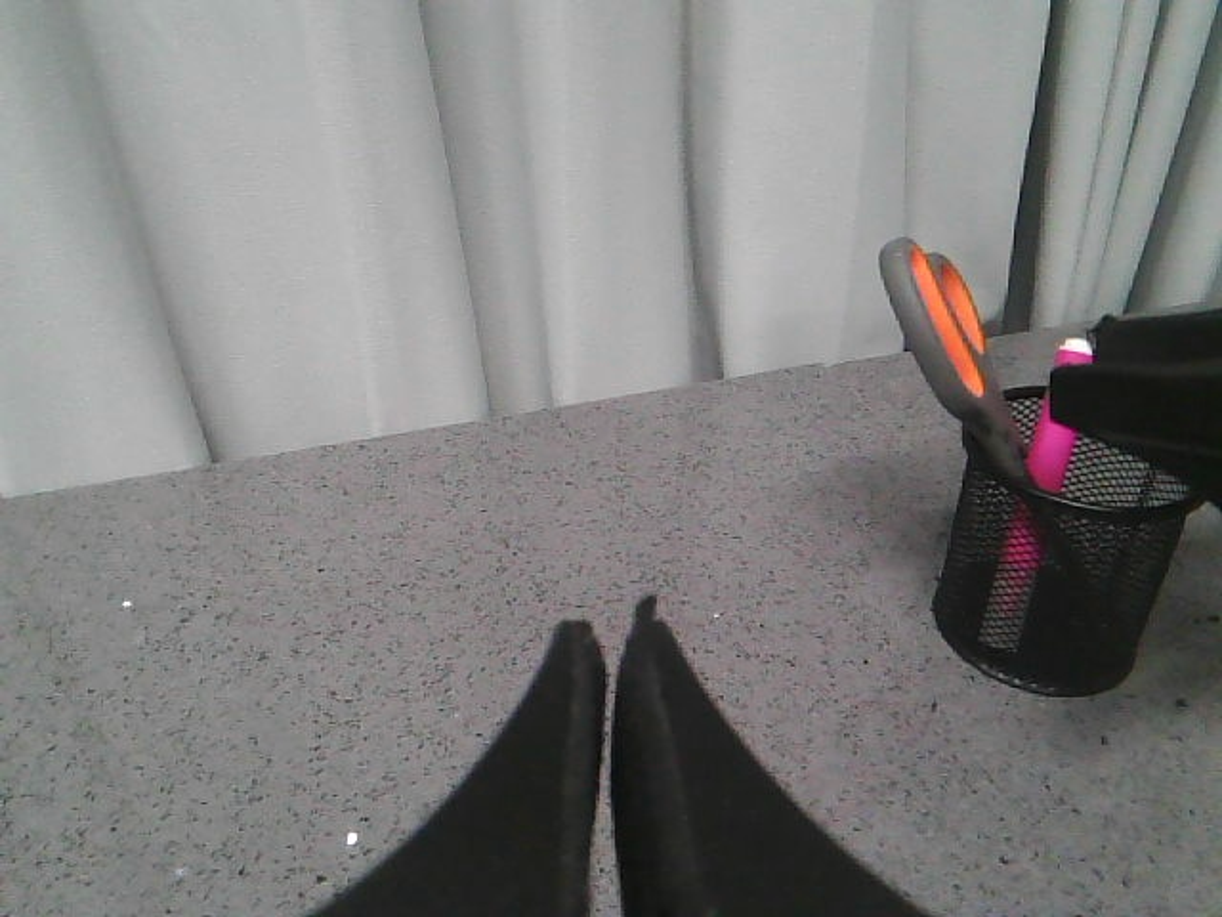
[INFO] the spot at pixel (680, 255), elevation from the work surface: 8.3 cm
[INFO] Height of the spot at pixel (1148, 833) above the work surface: 0.0 cm
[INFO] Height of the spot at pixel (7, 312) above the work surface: 10.9 cm
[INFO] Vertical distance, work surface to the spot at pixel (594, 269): 8.7 cm
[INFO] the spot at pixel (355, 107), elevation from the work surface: 19.2 cm
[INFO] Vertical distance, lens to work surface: 30.1 cm
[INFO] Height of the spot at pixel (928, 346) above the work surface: 13.9 cm
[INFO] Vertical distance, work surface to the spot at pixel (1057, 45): 18.1 cm
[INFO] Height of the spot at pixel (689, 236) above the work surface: 9.1 cm
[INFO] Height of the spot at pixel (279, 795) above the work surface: 0.0 cm
